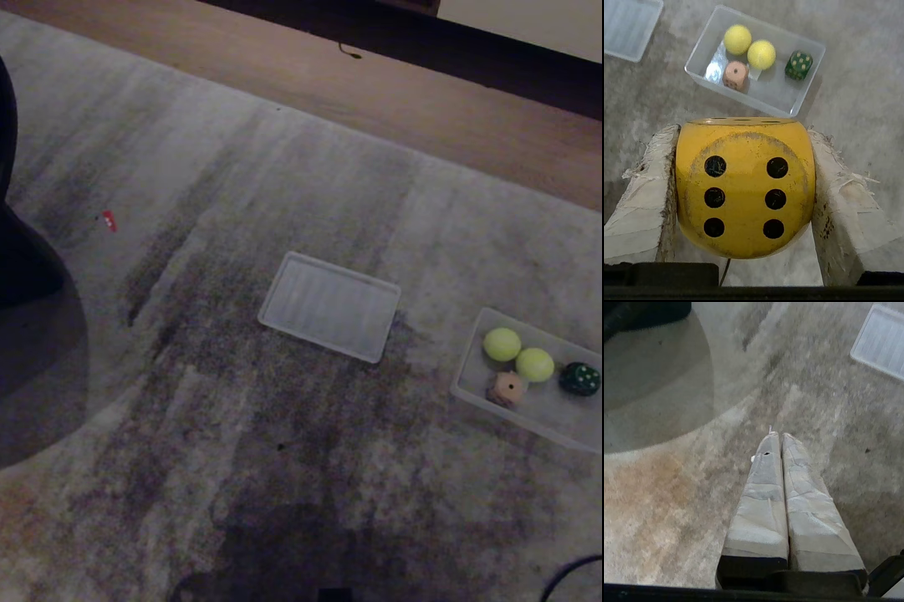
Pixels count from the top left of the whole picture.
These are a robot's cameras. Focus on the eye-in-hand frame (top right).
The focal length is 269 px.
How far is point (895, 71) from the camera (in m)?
0.64
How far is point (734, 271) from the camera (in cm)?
58.2
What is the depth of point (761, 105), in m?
0.59
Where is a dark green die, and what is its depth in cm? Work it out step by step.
Location: (798, 65)
Edges: (788, 60), (808, 70)
Size in pixels = sqrt((808 - 788)^2 + (70 - 60)^2) = 22 px
Physical size ≈ 5.1 cm
Distance = focal length * physical size / size in pixels = 269 * 5.1 / 22 = 62.4 cm
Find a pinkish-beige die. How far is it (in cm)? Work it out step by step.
Location: (736, 75)
Edges: (731, 88), (739, 61)
Size in pixels = sqrt((739 - 731)^2 + (88 - 61)^2) = 28 px
Physical size ≈ 6.2 cm
Distance = focal length * physical size / size in pixels = 269 * 6.2 / 28 = 59.6 cm
